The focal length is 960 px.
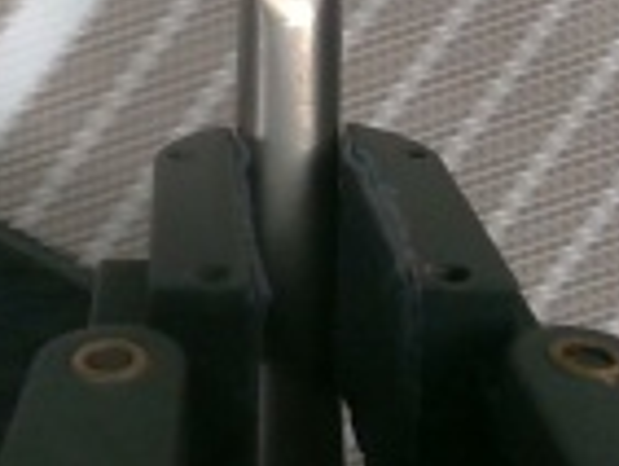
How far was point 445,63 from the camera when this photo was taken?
161 mm

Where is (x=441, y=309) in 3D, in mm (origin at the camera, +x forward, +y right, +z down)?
(77, 10, 6)

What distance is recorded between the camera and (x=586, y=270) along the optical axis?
6.45 inches

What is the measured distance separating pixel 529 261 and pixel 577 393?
0.310 feet

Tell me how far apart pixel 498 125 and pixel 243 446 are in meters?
0.10

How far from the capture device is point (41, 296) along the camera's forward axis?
0.14 meters

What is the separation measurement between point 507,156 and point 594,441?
102 mm

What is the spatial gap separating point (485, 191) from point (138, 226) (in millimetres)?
58

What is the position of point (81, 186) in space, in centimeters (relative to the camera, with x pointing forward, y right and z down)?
(15.6, -3.8, -0.8)

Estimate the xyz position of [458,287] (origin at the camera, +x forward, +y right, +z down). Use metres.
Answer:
(0.077, 0.011, 0.004)

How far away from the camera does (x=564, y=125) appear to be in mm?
163

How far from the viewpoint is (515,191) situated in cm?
16.2

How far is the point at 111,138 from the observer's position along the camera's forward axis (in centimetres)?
15.6

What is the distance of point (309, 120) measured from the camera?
9.9 cm

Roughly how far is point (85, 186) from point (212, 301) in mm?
86

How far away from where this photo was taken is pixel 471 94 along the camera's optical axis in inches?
6.36

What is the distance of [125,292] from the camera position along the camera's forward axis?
0.285 feet
